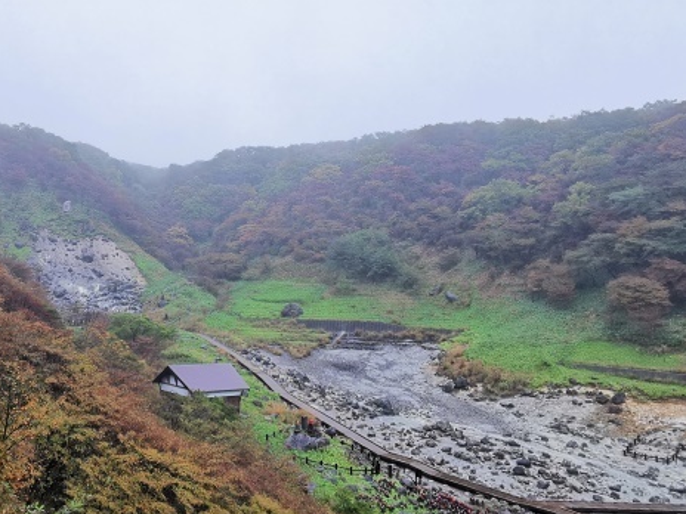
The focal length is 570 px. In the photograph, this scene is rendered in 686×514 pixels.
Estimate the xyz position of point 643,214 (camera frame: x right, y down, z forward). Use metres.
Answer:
(18.65, -2.61, 42.32)

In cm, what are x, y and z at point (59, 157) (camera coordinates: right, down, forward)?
(-3374, -1183, 6255)

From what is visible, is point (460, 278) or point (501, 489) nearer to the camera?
point (501, 489)

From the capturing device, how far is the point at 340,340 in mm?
39331

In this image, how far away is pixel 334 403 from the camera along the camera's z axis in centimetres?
2611

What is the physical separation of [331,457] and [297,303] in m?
28.2

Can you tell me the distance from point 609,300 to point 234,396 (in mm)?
24400

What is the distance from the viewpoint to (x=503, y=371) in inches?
1211

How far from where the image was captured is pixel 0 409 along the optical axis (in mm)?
8275

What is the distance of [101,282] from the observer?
1714 inches

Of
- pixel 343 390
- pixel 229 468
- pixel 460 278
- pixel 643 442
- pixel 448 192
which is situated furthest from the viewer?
pixel 448 192

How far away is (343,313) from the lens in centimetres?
4503

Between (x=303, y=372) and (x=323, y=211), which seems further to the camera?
(x=323, y=211)

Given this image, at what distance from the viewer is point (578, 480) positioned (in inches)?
760

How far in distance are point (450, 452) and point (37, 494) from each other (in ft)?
50.0

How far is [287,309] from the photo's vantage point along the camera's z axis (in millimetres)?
45118

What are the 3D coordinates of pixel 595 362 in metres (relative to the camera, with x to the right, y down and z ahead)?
(11.98, 5.37, 31.83)

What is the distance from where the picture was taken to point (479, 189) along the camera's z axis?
57.0 meters

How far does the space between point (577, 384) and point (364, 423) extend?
10891 mm

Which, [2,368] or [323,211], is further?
[323,211]

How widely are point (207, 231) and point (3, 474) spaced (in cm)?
6602

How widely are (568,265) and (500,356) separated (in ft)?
35.2

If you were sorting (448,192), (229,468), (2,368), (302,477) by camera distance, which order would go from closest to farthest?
1. (2,368)
2. (229,468)
3. (302,477)
4. (448,192)
